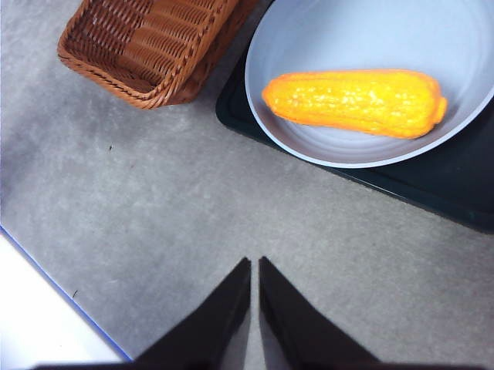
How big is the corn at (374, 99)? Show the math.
Actual size ≈ 12.9 cm
Opposite edges: (268, 84), (445, 110)
Apparent size = sqrt((445 - 268)^2 + (110 - 84)^2) = 179 px
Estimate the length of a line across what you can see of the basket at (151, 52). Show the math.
Actual size ≈ 17.6 cm
Opposite edges: (59, 54), (221, 54)
Apparent size = 221 - 59 = 162 px
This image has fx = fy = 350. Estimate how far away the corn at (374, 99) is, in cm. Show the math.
Distance = focal length * actual size / apparent size = 350 * 12.9 / 179 = 25.2 cm
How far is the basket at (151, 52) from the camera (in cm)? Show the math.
Distance = focal length * actual size / apparent size = 350 * 17.6 / 162 = 38.0 cm
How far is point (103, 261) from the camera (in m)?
0.349
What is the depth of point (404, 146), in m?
0.246
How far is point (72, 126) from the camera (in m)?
0.432
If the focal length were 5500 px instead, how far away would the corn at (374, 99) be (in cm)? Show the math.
Distance = focal length * actual size / apparent size = 5500 * 12.9 / 179 = 396.4 cm
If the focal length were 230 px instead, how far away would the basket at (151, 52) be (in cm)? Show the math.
Distance = focal length * actual size / apparent size = 230 * 17.6 / 162 = 25.0 cm
